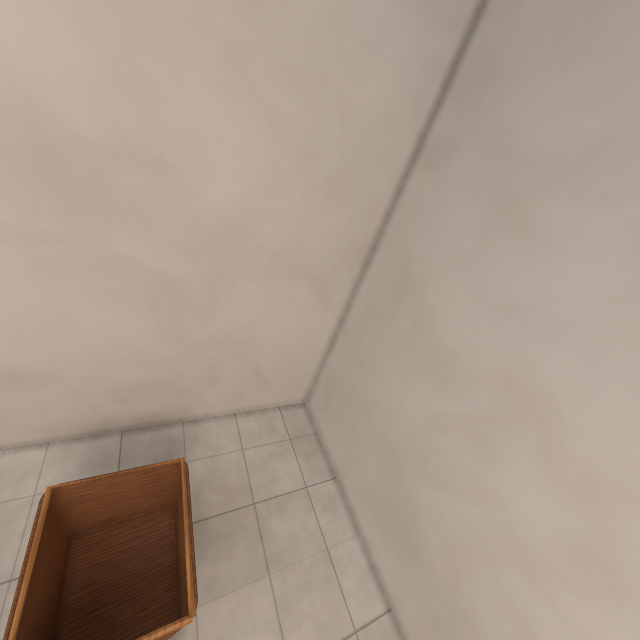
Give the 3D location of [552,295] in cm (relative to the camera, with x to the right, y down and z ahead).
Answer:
(62.7, -6.6, 78.1)

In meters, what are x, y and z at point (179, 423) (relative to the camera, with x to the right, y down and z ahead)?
(-0.824, 0.607, 1.699)

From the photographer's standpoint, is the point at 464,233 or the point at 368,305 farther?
the point at 368,305

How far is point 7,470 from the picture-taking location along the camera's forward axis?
129.1 centimetres

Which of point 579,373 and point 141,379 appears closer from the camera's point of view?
point 579,373

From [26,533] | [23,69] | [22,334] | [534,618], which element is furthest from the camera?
[26,533]

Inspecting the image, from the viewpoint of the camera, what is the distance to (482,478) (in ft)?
3.120

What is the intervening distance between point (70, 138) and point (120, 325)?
66.3 cm

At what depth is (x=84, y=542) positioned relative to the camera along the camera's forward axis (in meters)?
1.175

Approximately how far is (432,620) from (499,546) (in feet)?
1.725

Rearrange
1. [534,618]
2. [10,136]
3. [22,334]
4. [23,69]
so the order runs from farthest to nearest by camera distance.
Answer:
1. [22,334]
2. [534,618]
3. [10,136]
4. [23,69]

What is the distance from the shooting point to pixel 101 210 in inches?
35.84

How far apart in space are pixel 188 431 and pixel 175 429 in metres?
0.072

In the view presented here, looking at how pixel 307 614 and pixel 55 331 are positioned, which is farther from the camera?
pixel 307 614

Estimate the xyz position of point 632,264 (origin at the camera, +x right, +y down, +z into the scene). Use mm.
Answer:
(701, -124, 650)

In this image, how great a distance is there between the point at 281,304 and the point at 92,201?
31.46 inches

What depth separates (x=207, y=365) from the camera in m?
1.505

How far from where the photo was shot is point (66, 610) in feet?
3.368

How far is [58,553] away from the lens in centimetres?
105.4

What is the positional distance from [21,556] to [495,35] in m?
2.477

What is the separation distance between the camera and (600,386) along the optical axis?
27.43 inches

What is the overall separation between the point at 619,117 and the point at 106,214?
1399 millimetres

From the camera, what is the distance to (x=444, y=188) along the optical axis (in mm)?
1076
